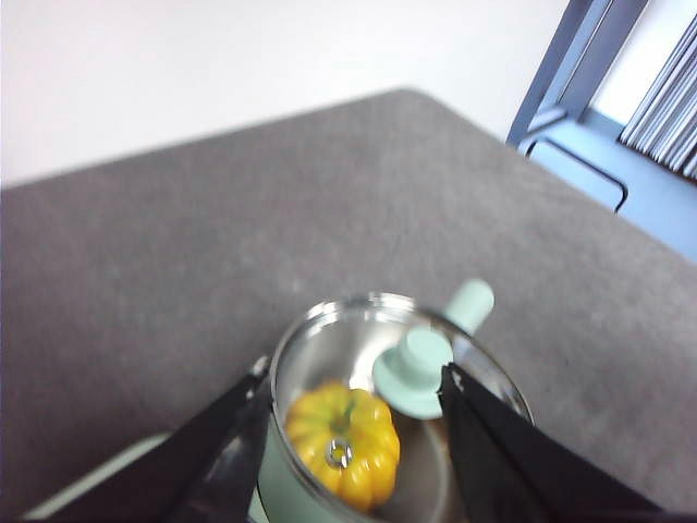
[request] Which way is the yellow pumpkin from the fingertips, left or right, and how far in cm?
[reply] 1.0 centimetres left
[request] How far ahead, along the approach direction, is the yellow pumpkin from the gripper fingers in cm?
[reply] around 13.6 centimetres
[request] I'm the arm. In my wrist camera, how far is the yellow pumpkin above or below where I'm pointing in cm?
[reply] 13.3 centimetres down
